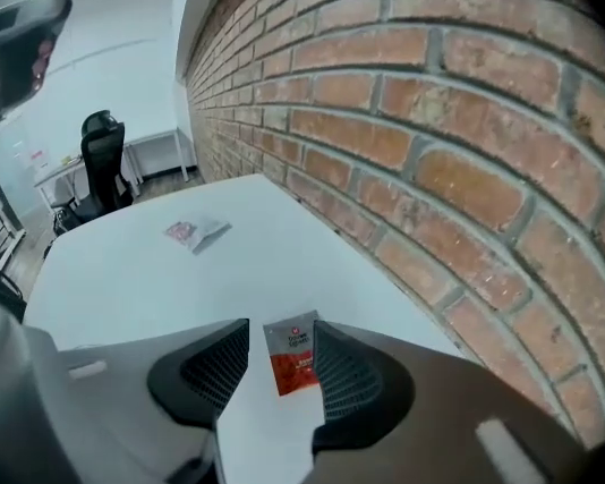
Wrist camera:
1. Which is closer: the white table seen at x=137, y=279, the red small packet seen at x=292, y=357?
The red small packet
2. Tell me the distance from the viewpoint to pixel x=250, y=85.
35.0 cm
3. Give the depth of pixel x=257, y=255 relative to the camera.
23.7 cm
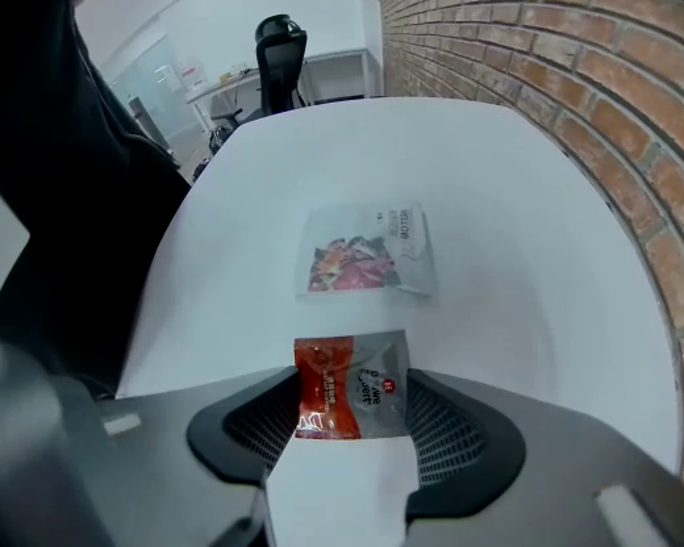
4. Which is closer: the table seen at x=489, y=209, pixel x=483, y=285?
Pixel x=483, y=285
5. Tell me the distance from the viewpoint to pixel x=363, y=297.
13.0 cm
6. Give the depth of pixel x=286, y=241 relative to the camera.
16.5 cm
